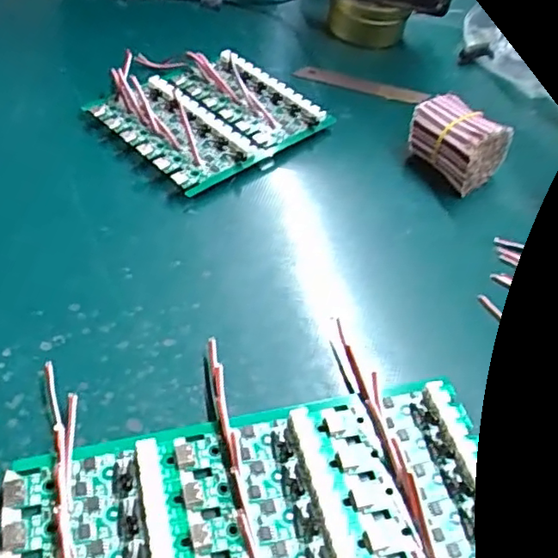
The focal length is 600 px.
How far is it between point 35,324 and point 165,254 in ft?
0.237

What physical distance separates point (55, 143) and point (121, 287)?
152 millimetres

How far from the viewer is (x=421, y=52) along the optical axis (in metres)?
0.482

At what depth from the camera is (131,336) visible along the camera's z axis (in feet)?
0.906

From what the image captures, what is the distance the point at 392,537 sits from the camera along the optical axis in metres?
0.225

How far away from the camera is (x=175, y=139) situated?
0.358 meters

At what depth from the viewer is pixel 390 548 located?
222mm

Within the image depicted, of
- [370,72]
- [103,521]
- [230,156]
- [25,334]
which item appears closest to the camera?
[103,521]

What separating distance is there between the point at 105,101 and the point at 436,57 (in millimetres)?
266

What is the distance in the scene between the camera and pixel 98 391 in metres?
0.255

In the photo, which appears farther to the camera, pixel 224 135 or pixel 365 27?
pixel 365 27

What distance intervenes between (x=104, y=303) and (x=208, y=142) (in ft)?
0.411

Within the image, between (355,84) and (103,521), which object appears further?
(355,84)

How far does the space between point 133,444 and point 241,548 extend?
58mm

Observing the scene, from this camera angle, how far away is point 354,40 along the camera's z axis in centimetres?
47.0

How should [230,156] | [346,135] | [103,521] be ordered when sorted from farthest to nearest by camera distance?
[346,135]
[230,156]
[103,521]

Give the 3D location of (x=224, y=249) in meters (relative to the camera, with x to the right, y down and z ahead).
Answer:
(-0.029, -0.016, 0.319)

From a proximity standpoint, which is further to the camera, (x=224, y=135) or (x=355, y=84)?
(x=355, y=84)

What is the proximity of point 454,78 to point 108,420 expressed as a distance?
1.206 feet

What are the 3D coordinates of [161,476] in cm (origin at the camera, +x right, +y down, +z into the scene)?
(-4.5, 7.6, 23.1)

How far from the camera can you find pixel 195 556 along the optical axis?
0.701ft

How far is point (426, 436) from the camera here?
25.3cm

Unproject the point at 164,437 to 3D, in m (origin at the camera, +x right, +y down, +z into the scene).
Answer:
(-0.046, 0.064, 0.242)
